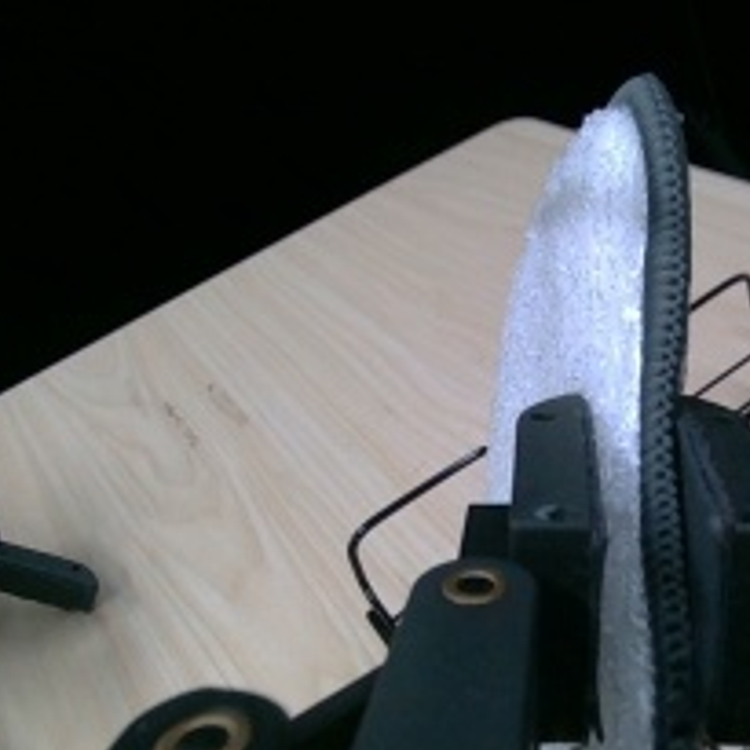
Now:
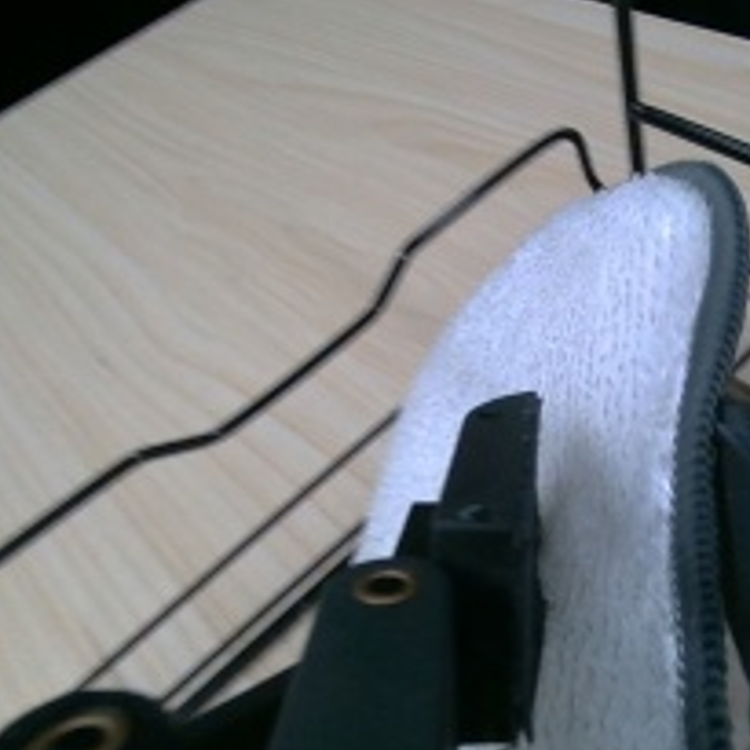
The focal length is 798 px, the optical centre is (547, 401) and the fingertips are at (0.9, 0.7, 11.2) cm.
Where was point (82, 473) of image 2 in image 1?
[385, 480]
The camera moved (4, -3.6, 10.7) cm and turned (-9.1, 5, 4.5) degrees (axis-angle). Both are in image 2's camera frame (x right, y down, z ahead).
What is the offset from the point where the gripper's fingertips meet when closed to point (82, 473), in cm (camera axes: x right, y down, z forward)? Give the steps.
In image 1: (385, 480)
Lens distortion: small
Without the rotation = (385, 480) rotated by (9.1, -5, -4.5) degrees = (314, 369)
Parallax in x = 314 - 82 = 232 px
Pixels from centre = 314 - 547 = -233 px
Depth = (focal length * move right - pixels from centre * move ahead) / parallax = (798 * 4 - (-233) * 10.7) / 232 = (3192 - (-2493.1)) / 232 = 5685.1 / 232 = 24.5 cm
Right of the camera = (x - centre x) * depth / focal length = (82 - 547) * 24.5 / 798 = -14.3 cm
Down from the camera = (y - centre y) * depth / focal length = (473 - 401) * 24.5 / 798 = 2.2 cm
From the fingertips = (right, down, depth) - fingertips = (-14.3, 2.2, 24.5) - (0.9, 0.7, 11.2) = (-15.2, 1.5, 13.3) cm
If I closed now, would that point be between the fingertips? no
